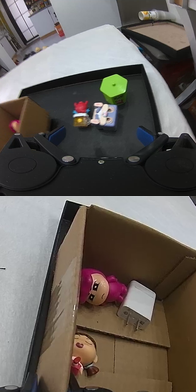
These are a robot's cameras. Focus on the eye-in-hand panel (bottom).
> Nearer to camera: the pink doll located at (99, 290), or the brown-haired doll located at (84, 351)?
The brown-haired doll is closer.
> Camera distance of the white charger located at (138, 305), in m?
It's about 0.262 m away.
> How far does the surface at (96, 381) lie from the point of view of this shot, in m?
Roughly 0.211 m.
